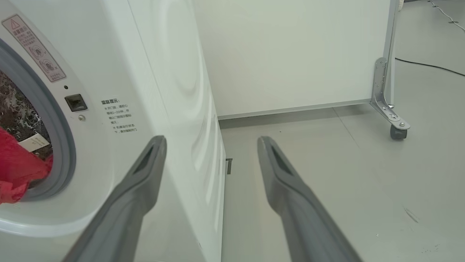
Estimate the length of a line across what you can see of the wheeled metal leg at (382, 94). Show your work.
Physical size ~ 25.6 cm
Edges: (374, 70), (398, 139)
Apparent size = sqrt((398 - 374)**2 + (139 - 70)**2) = 73 px
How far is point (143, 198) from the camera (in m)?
0.081
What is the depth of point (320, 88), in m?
0.860
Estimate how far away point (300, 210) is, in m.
0.069
